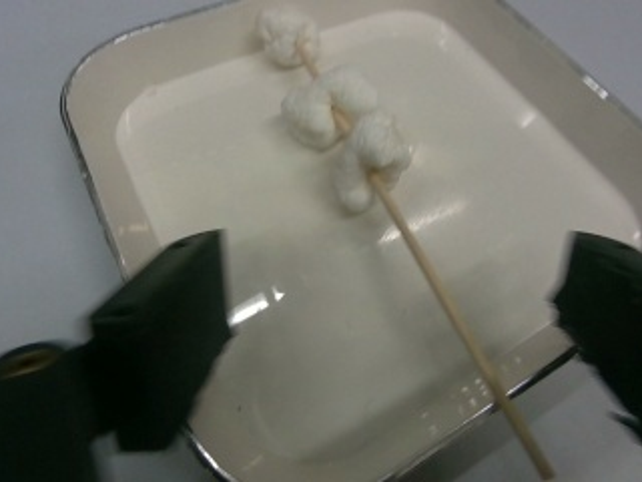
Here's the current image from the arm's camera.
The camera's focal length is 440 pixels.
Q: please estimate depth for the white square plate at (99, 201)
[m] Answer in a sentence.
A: The camera depth at the white square plate at (99, 201) is 0.115 m.
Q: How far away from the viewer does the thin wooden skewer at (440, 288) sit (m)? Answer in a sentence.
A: From the viewpoint of this photo, the thin wooden skewer at (440, 288) is 0.120 m away.
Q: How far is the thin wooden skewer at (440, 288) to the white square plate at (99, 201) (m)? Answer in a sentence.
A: A string stretched from the thin wooden skewer at (440, 288) to the white square plate at (99, 201) would measure 0.093 m.
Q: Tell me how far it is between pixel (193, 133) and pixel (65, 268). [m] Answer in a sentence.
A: In the real scene, pixel (193, 133) and pixel (65, 268) are separated by 0.056 m, point to point.
